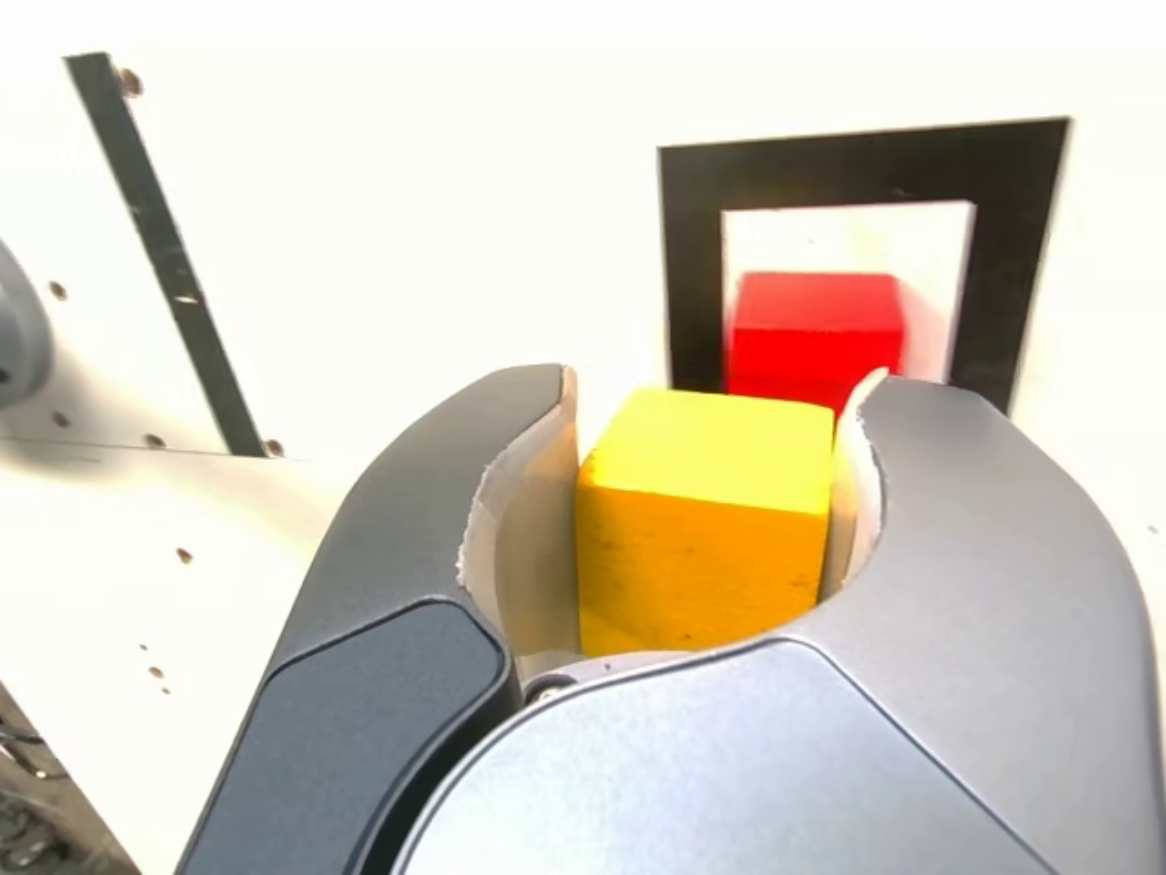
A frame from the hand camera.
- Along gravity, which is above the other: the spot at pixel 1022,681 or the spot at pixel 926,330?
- the spot at pixel 1022,681
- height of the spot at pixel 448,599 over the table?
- 15.4cm
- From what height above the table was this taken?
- 20.2cm
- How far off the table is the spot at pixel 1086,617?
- 14.6cm
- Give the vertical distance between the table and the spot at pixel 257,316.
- 0.0cm
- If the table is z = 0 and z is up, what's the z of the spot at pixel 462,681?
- 16.2cm
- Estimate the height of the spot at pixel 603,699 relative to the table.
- 16.4cm
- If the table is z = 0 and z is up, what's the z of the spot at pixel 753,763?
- 16.7cm
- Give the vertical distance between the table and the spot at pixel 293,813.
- 17.6cm
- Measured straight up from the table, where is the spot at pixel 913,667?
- 15.5cm
